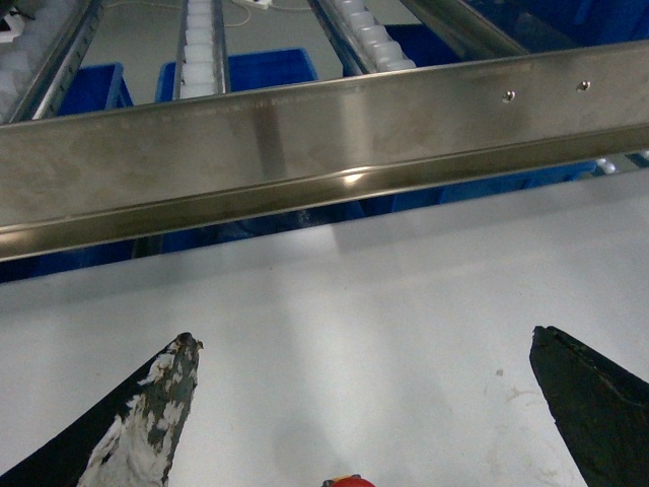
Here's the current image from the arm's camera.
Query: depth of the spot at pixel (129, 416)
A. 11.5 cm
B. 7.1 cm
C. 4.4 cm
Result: B
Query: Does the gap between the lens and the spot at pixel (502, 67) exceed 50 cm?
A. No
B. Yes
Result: A
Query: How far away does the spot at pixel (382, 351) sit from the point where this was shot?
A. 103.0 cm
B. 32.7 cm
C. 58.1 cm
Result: B
